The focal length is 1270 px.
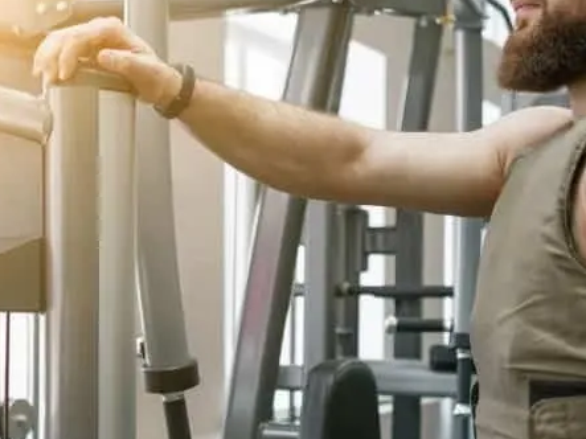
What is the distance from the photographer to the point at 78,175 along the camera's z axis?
3.73 feet

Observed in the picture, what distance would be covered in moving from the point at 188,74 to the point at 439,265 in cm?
366

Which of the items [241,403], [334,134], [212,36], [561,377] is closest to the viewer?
[561,377]

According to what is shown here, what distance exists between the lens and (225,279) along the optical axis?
142 inches

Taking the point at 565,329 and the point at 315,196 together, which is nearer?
the point at 565,329

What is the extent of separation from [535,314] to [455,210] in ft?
1.23

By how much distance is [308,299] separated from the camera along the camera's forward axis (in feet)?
10.2

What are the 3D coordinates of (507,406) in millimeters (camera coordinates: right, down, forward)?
(199, 174, 1164)

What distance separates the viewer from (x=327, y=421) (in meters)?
1.90

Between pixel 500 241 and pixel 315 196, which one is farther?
pixel 315 196

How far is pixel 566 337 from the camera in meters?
1.12

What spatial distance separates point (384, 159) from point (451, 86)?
136 inches

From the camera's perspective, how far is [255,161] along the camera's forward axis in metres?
1.45

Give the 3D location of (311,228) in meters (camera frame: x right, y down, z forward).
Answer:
(0.05, 0.02, 3.05)

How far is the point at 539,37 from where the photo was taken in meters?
1.26

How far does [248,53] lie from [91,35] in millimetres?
2968

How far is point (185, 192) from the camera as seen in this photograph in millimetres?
3225

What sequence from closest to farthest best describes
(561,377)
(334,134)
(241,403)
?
(561,377) → (334,134) → (241,403)

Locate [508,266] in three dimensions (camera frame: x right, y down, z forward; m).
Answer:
(0.20, 0.04, 1.18)

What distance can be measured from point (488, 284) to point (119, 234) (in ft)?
1.15

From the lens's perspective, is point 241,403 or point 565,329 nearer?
point 565,329

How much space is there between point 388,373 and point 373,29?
1703mm

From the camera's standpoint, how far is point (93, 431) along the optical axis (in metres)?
1.14
